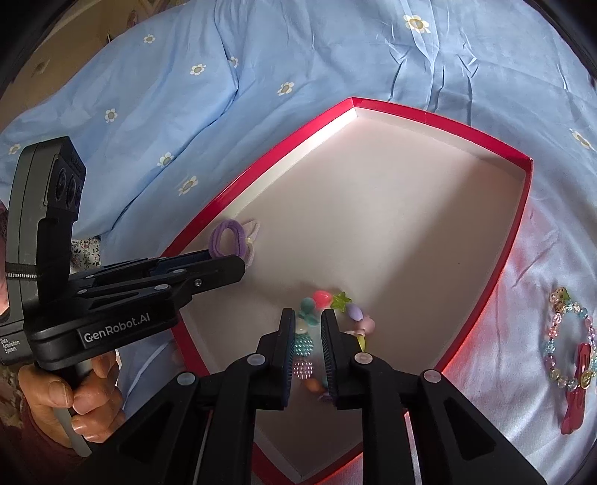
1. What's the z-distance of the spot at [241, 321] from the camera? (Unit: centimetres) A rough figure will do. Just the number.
16
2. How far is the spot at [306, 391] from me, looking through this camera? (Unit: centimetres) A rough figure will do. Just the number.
12
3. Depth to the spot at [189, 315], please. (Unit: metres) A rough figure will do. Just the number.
0.17
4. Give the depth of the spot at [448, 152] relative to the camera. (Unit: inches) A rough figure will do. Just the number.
7
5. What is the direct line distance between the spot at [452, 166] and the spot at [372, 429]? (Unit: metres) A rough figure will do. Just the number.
0.20
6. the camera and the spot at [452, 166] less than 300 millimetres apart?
yes
